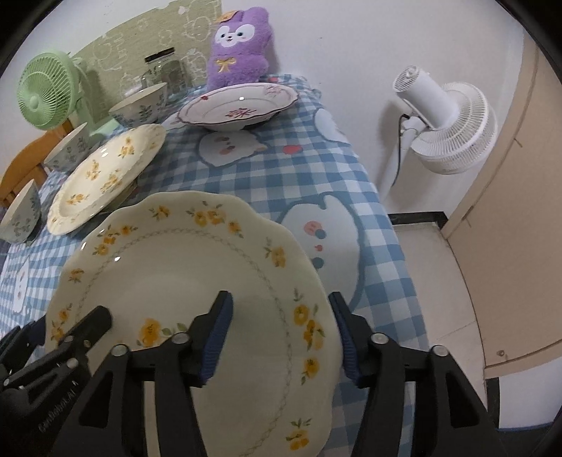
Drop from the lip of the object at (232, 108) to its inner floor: 2.7 cm
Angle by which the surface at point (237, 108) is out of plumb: 87 deg
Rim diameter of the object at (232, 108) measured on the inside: 16.3 cm
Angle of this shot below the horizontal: 54 deg
